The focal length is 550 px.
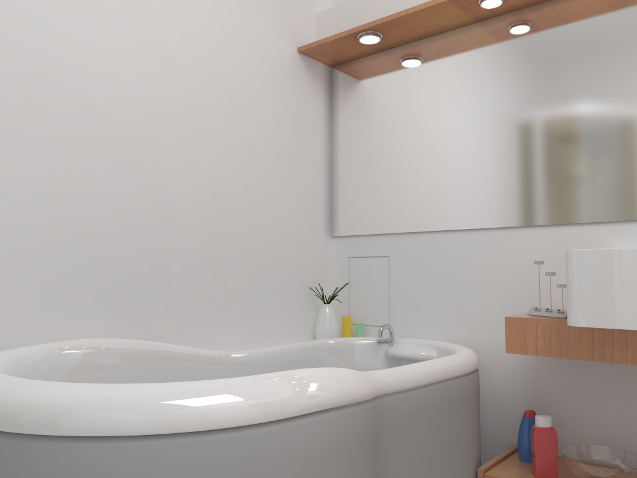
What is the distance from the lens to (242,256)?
2356 millimetres

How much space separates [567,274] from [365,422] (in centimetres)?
75

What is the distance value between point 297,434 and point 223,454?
15 centimetres

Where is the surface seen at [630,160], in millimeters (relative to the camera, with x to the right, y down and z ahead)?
(1110, -280, 1963)

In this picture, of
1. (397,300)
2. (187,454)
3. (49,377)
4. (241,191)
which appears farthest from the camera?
(397,300)

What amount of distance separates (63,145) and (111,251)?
1.24 feet

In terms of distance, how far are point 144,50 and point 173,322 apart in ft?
3.33

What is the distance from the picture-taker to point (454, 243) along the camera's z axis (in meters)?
2.40

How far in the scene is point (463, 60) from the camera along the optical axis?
2.40 meters

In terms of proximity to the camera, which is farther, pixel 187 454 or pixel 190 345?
pixel 190 345

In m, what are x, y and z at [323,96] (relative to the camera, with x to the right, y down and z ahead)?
(0.02, -0.73, 2.82)

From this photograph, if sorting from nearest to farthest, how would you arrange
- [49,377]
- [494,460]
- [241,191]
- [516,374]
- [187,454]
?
[187,454], [49,377], [494,460], [516,374], [241,191]

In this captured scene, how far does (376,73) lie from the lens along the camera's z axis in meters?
2.69

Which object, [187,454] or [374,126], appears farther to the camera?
[374,126]

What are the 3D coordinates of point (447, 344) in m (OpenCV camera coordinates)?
(0.52, 0.43, 2.24)

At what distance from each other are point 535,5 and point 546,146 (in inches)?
22.7

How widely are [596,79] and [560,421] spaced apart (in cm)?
129

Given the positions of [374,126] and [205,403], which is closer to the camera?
[205,403]

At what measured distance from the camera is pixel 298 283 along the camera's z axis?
2.62 m

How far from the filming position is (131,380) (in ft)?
5.76

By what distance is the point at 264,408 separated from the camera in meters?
1.02

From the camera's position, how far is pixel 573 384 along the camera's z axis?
2.06 meters

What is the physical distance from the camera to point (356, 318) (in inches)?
107
